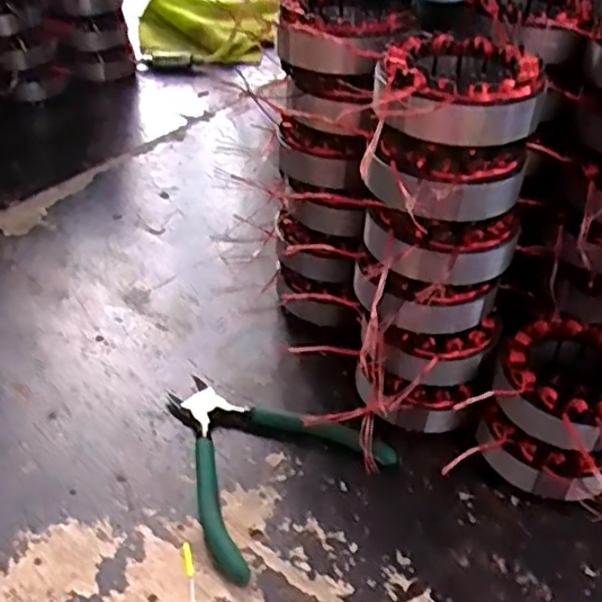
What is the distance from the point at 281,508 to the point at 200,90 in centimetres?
57.0

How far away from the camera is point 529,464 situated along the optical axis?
419 millimetres

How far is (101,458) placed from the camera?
0.44 meters

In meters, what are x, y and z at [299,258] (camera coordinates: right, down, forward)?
(-0.001, -0.030, 0.508)

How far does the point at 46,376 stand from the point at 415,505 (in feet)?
0.85

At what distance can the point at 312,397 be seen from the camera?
1.640 ft

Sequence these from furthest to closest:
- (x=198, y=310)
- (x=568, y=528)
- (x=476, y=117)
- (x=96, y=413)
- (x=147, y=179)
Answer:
(x=147, y=179) > (x=198, y=310) > (x=96, y=413) > (x=568, y=528) > (x=476, y=117)

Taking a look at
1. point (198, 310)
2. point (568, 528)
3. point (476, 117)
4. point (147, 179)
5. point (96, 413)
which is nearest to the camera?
point (476, 117)

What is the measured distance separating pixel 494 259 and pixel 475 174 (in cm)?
5.6

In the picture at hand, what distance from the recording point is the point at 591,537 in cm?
41.3

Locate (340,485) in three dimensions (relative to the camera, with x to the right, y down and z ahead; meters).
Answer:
(0.024, 0.113, 0.434)

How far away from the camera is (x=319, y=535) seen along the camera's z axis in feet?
1.33

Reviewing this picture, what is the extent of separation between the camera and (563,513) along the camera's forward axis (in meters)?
0.43

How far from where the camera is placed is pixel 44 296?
553mm

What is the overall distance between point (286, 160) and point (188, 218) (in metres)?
0.19

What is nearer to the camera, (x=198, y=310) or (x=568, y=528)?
(x=568, y=528)

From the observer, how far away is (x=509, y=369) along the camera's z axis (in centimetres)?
42.4

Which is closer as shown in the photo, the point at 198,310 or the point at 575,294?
the point at 575,294

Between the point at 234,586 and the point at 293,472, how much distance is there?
0.278ft

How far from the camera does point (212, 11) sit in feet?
3.14

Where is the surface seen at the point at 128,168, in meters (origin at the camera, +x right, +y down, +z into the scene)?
(-0.170, -0.131, 0.706)

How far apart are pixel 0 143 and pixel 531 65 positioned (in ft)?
1.89
